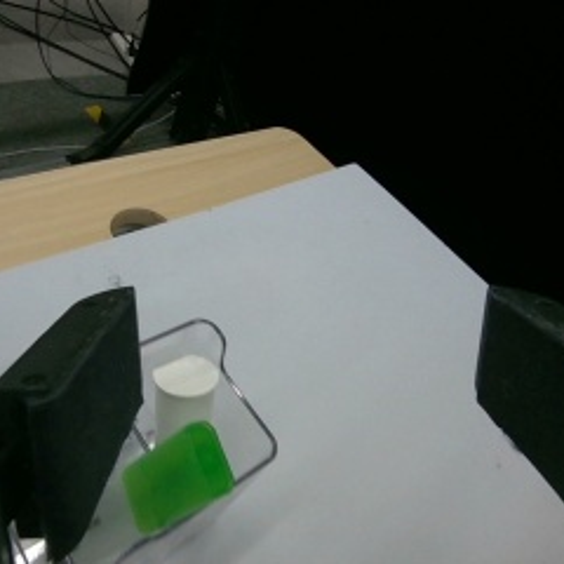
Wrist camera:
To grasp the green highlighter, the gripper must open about 23 millimeters.
